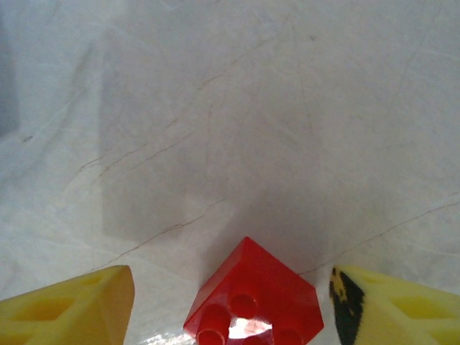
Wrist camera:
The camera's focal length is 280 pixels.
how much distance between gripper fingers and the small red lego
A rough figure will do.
14 mm.

